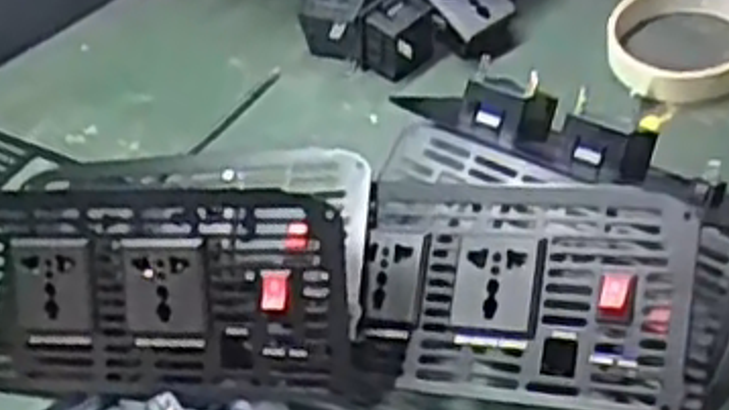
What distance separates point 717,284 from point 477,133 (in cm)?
13.8

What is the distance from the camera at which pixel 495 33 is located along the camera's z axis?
686mm

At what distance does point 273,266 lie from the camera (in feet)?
1.659

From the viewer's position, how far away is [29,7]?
74.5 centimetres

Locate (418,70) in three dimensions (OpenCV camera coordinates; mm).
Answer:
(30, -75, 673)

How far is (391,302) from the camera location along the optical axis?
51.9 centimetres

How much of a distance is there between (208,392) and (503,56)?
0.268 m

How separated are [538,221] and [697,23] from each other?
25.1 cm

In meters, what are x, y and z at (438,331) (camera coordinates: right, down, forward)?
(0.031, 0.053, 0.504)

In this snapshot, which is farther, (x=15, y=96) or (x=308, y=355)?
(x=15, y=96)

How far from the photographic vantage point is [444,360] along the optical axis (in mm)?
502

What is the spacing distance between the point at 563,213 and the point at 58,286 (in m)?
0.226

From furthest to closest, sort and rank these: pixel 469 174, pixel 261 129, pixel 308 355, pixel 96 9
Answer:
pixel 96 9 > pixel 261 129 > pixel 469 174 > pixel 308 355

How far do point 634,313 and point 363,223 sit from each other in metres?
0.131

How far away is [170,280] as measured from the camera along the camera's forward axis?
521mm

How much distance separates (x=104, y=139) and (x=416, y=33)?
0.184 metres

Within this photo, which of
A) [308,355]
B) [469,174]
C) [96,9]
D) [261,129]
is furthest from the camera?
[96,9]

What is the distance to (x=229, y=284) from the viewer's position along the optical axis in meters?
0.513

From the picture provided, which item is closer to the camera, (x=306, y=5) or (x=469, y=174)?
(x=469, y=174)

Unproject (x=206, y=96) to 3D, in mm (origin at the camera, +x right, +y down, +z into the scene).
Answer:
(-91, -62, 705)

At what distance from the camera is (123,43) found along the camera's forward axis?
0.736 metres

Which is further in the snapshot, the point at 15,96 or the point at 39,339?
the point at 15,96

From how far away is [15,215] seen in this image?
1.796 ft
